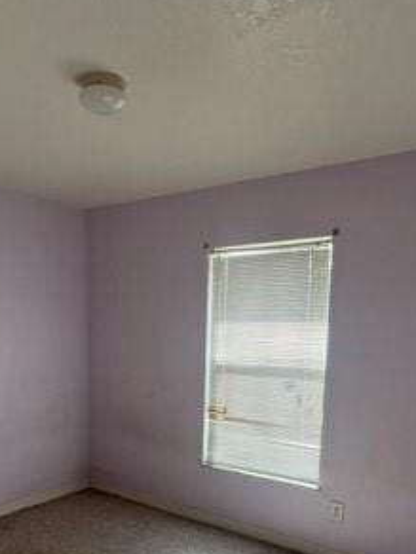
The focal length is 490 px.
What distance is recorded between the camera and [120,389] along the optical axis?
3.90 metres

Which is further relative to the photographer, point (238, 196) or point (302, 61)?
point (238, 196)

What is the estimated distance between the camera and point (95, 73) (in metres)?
2.08

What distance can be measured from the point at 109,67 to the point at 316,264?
1.64m

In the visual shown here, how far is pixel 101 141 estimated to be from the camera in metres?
2.76

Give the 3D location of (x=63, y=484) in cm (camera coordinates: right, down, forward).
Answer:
(-124, 178, 380)

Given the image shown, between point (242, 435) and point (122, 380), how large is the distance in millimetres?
1166

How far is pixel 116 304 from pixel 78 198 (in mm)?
834

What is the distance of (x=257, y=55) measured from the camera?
198 cm

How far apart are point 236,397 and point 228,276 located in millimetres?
836

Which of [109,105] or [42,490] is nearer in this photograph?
[109,105]

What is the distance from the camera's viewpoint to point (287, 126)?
8.50 ft

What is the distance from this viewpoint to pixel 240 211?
3.43 metres

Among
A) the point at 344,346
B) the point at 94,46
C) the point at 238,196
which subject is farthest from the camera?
the point at 238,196

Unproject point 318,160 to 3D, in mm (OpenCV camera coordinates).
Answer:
(616, -604, 3060)

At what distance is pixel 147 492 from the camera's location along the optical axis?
3628 mm

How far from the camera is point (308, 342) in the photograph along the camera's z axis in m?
3.06

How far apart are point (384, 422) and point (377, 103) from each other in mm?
1613

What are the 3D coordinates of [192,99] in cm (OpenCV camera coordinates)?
(-7, -70, 231)

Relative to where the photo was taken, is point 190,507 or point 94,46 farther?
point 190,507

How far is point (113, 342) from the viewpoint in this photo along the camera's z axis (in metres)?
3.97

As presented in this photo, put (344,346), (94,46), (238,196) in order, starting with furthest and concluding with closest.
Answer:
(238,196)
(344,346)
(94,46)

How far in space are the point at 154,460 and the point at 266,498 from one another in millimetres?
1003
